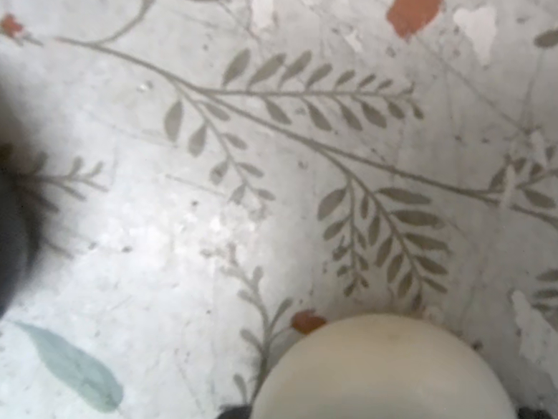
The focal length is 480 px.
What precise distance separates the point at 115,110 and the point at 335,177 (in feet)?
0.140

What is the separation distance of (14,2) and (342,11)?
5.9 centimetres

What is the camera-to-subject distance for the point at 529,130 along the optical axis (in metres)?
0.078

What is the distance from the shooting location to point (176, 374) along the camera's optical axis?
4.51 inches

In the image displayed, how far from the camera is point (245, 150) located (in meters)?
0.094

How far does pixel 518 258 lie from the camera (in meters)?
0.086

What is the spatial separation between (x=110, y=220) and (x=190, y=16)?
1.62 inches

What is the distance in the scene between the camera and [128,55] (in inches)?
3.70

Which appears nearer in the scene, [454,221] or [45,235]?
[454,221]

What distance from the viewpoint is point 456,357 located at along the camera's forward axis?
0.087 m

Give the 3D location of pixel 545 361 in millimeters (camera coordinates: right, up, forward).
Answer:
(54, -29, 92)

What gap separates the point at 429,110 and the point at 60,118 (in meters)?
0.069

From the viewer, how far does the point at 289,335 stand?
10.5 cm

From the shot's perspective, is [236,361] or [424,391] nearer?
[424,391]

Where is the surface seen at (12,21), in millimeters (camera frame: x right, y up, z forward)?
(-46, 32, 98)

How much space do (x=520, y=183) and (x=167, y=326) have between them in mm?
77

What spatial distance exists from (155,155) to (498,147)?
2.54 inches

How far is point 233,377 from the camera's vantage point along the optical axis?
111 mm

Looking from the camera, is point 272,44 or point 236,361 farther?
point 236,361

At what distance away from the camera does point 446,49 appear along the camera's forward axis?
7.8 centimetres

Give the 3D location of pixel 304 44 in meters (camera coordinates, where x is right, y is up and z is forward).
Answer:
(0.005, 0.027, 0.085)
